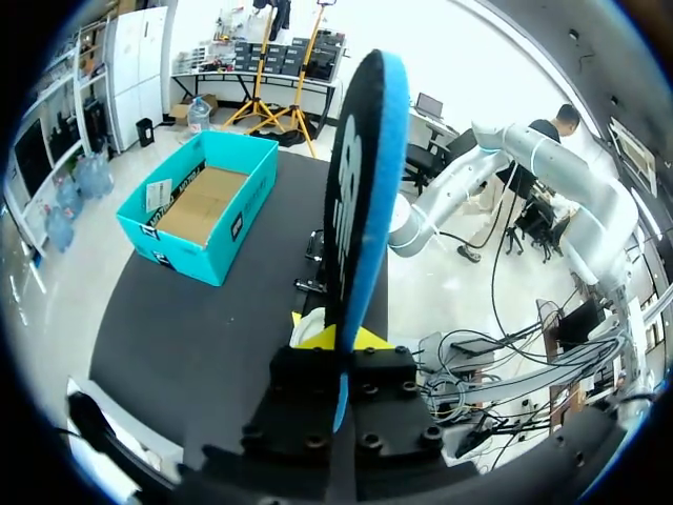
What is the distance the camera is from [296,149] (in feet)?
7.561

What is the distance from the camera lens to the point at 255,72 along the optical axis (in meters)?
1.984

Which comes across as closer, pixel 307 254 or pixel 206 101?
pixel 307 254

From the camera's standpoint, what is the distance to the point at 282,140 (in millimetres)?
2253

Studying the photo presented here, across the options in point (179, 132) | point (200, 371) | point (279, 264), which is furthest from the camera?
point (179, 132)

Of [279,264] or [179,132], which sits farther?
[179,132]

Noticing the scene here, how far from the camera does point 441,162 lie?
210.1 centimetres

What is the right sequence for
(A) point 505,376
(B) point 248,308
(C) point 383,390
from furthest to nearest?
(A) point 505,376
(B) point 248,308
(C) point 383,390

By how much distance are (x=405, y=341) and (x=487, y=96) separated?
10.745 feet

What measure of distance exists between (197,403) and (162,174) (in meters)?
0.562

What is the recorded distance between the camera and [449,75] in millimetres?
2005

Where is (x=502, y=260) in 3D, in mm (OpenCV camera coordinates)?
(1998, 159, 2231)

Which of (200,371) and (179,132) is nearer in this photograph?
(200,371)

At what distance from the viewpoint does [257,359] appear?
382 mm

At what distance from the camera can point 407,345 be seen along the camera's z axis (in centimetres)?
116.8

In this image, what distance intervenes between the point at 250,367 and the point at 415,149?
236.7cm

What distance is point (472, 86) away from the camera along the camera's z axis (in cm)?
202.2

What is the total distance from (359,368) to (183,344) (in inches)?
18.11

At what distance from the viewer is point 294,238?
58.8 cm

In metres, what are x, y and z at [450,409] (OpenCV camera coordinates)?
(0.577, 0.858, 0.831)

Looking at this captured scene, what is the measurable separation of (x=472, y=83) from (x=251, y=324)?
3475mm

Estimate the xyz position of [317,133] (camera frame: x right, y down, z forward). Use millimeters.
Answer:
(-318, -1493, 2612)

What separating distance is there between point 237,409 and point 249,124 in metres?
3.203
